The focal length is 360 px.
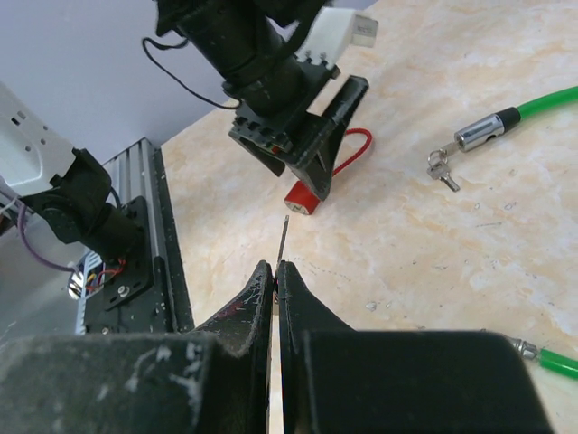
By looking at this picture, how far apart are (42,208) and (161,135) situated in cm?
39.3

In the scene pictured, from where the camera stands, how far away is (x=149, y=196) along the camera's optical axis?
572 millimetres

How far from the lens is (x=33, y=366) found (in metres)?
0.032

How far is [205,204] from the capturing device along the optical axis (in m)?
0.493

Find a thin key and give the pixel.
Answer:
[284,237]

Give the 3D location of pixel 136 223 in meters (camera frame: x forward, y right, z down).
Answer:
(0.516, -0.223, 0.006)

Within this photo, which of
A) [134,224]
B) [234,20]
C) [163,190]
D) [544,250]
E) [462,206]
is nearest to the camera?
[234,20]

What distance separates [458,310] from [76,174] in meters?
0.412

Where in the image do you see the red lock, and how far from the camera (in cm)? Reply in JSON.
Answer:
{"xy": [302, 197], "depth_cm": 38.8}

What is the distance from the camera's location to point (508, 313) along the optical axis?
250 millimetres

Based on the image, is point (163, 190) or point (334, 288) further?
point (163, 190)

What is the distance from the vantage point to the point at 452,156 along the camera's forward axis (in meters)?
0.356

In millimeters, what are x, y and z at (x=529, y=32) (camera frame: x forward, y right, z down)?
(421, 290, -226)

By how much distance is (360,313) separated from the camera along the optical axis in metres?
0.298

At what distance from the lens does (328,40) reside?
30.8 centimetres

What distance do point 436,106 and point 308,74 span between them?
0.192m

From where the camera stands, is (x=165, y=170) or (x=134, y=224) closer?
(x=134, y=224)

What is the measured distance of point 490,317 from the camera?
25.3 cm

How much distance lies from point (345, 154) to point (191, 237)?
0.222 m
